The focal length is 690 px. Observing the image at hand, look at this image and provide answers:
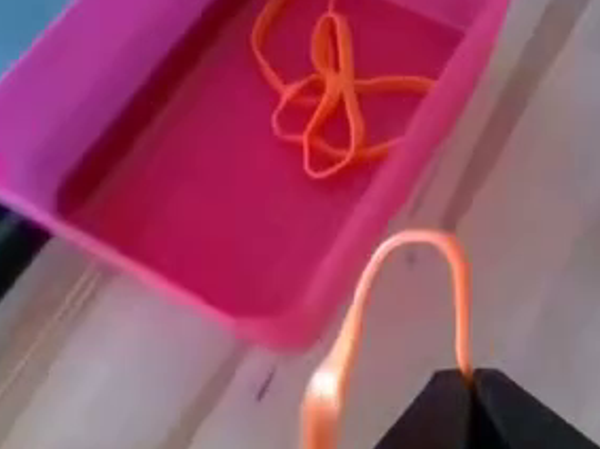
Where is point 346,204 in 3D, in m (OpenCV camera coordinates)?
(0.020, -0.008, 0.278)

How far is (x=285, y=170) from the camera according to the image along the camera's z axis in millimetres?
288

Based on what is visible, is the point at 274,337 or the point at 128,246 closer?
the point at 274,337

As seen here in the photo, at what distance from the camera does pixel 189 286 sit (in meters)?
0.27

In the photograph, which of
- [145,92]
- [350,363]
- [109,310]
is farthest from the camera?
[145,92]

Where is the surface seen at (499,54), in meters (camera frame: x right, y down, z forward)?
(0.089, -0.076, 0.303)

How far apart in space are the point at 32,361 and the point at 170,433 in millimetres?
60

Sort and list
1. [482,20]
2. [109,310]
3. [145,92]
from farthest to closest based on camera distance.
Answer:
[145,92], [109,310], [482,20]

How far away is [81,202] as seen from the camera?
0.29 metres

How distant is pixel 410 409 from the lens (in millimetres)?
86

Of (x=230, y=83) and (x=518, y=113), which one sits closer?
(x=518, y=113)

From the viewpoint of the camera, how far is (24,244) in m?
0.28

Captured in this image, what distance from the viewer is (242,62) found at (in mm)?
313

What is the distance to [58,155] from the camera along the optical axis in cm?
27.3

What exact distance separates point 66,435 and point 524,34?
0.25m

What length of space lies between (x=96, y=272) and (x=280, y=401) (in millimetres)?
90

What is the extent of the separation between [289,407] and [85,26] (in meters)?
0.15

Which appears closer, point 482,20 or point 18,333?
point 482,20

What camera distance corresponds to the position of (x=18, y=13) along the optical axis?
1525mm

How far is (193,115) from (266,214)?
0.06m

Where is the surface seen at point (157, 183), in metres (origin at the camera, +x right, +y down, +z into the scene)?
(-0.056, -0.016, 0.292)

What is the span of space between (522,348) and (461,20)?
147 millimetres

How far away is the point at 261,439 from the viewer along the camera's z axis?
0.24 metres
